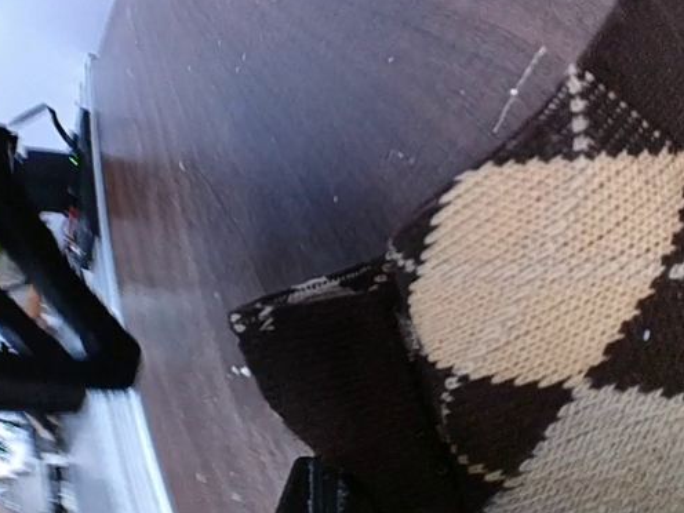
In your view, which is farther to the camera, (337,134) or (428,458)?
(337,134)

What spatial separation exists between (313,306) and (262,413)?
0.071 meters

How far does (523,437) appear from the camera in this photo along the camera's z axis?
0.213 ft

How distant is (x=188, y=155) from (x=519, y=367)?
0.570 ft

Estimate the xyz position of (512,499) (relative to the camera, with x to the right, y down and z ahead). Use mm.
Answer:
(29, 41, 68)

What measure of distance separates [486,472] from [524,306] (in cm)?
3.0

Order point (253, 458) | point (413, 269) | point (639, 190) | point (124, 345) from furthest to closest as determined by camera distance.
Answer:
point (253, 458) > point (124, 345) > point (413, 269) > point (639, 190)

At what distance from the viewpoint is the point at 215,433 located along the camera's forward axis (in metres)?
0.166

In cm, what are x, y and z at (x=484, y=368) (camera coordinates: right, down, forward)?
(2.2, 1.7, 6.9)

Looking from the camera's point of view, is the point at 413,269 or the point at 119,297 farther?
the point at 119,297

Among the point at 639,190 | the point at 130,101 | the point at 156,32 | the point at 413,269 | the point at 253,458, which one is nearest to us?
the point at 639,190

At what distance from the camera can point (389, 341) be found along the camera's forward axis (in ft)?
0.274

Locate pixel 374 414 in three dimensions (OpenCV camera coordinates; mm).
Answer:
(6, 28, 80)

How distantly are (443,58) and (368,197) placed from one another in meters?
0.036

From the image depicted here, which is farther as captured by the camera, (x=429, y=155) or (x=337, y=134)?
(x=337, y=134)

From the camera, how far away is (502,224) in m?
0.068

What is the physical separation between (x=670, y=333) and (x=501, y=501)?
0.039 meters

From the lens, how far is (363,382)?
82mm

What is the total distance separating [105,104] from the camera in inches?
14.90

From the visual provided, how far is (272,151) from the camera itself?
0.141 metres

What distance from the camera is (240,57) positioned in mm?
163

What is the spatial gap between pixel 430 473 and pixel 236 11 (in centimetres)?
17.7

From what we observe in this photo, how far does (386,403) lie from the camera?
0.080m
